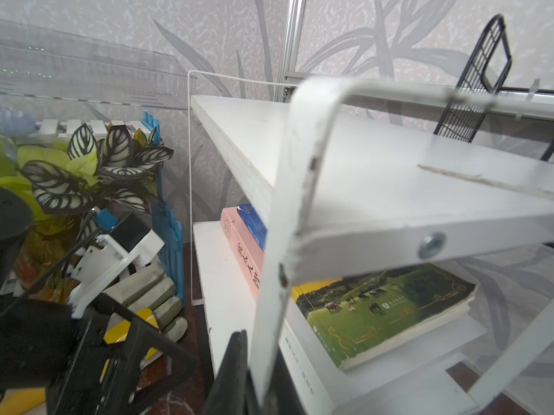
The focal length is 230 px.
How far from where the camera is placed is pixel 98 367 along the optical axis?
0.529ft

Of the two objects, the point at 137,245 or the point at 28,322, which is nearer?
the point at 28,322

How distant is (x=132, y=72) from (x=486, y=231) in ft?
1.765

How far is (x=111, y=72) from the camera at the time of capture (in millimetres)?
400

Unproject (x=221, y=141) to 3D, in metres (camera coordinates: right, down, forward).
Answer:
(-0.033, -0.036, 0.133)

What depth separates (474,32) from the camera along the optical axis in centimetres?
40.1

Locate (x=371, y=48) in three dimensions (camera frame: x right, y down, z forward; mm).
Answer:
(192, -307, 508)

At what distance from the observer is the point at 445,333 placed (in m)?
0.224

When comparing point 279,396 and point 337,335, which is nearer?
point 279,396

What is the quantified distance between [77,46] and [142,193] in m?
0.282

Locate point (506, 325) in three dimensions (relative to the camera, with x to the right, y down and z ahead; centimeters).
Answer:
(37.8, 18.4, 43.1)

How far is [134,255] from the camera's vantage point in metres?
0.204

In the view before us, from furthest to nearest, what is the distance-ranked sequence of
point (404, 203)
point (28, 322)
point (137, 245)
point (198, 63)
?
point (198, 63), point (137, 245), point (28, 322), point (404, 203)

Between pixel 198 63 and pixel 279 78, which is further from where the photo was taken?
pixel 279 78

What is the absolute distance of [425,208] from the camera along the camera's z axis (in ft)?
0.247

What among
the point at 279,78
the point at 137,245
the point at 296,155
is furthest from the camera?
the point at 279,78

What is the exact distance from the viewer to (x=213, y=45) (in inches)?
20.16

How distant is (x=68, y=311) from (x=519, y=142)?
0.575m

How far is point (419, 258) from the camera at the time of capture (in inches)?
2.79

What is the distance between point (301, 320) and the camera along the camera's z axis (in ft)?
0.658

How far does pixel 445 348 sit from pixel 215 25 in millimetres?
625

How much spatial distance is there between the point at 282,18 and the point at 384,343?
675 mm

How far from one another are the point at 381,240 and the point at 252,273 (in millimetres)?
221
